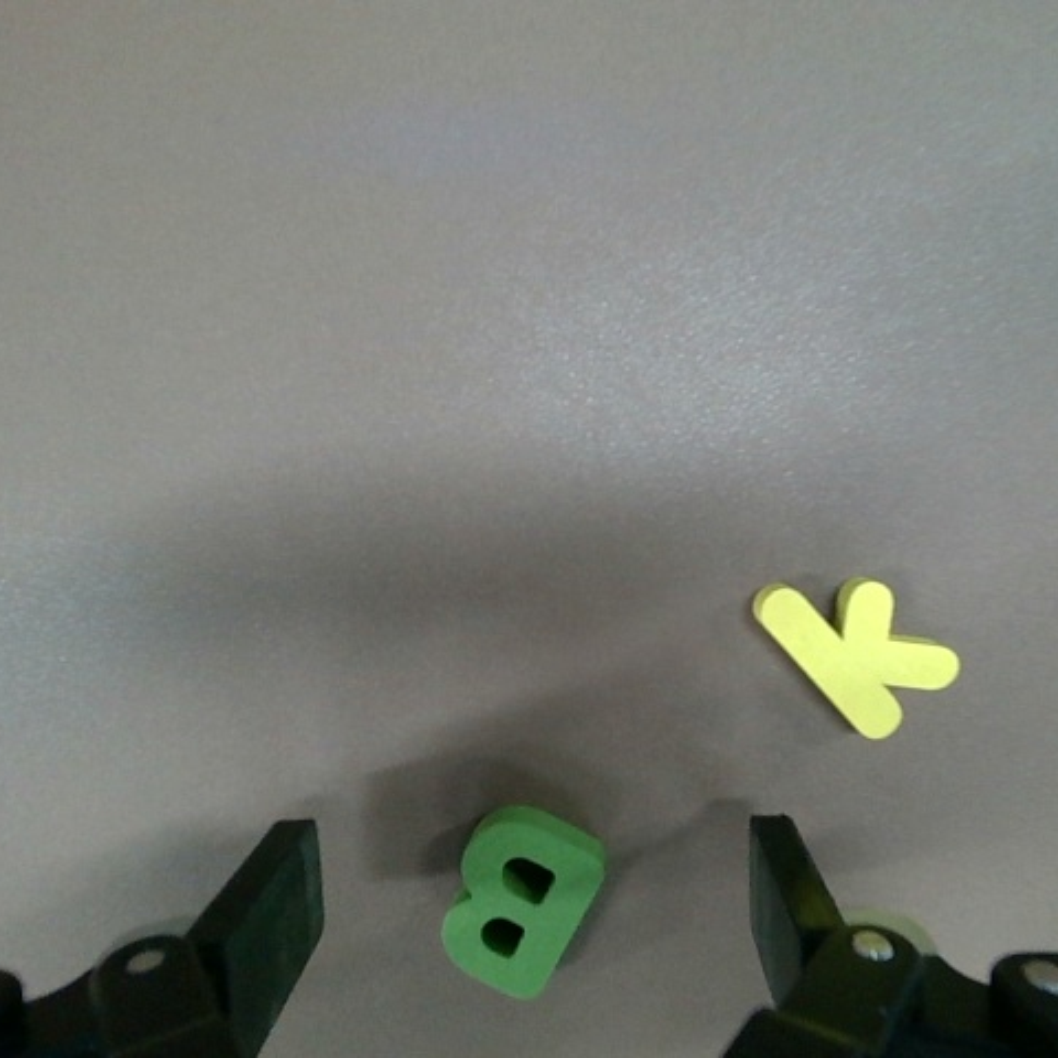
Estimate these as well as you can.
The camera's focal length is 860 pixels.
estimated depth of the small green letter - 15.8 centimetres
required jaw opening for the small green letter - 2.3 centimetres
